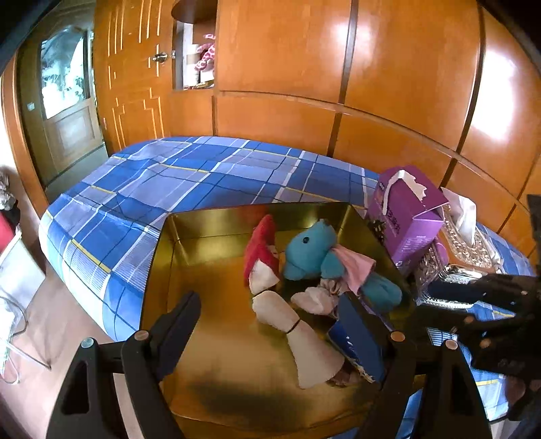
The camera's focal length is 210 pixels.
### what depth is the gold tray at pixel (216, 341) at
(in centimeters)
20.5cm

### What depth would a depth sensor at the camera report for the point at (367, 322)? (in centimeters)
8.1cm

### Which is at a greater distance from the camera, the point at (264, 294) or the point at (356, 130)?
the point at (356, 130)

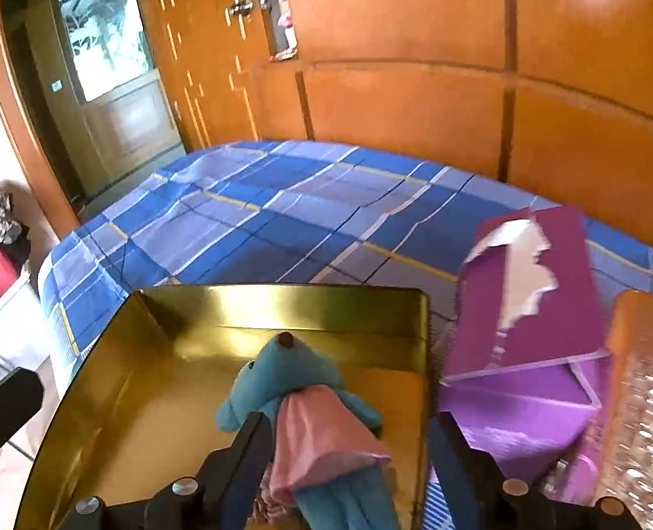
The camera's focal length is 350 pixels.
### what depth is the gold tray at pixel (277, 303) at
(in centimeters)
28.4cm

### What depth would a depth sensor at the camera report for the blue plush toy at pixel (300, 400)? (in centimeters)
18.1cm

### Which is at a greater distance from the camera, the point at (188, 419) or the purple tissue box at pixel (527, 326)?
the point at (188, 419)

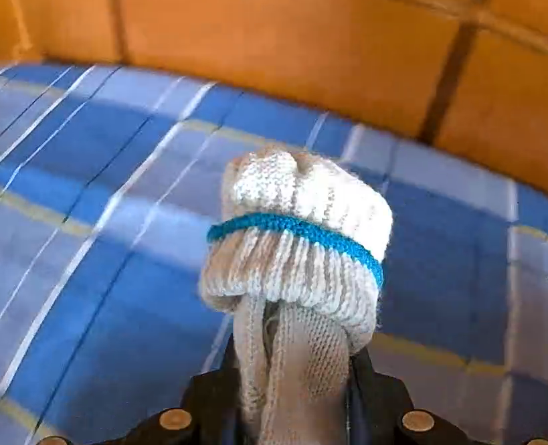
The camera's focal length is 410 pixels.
### what depth is the blue plaid bed at pixel (42, 208) at
(in centimeters)
34.4cm

### What depth would a depth sensor at the camera report for the point at (243, 338)? (in centimeters)
10.3cm

### Which is at a greater distance from the camera, the point at (109, 60) or the rolled white knit sock at pixel (298, 274)?
the point at (109, 60)

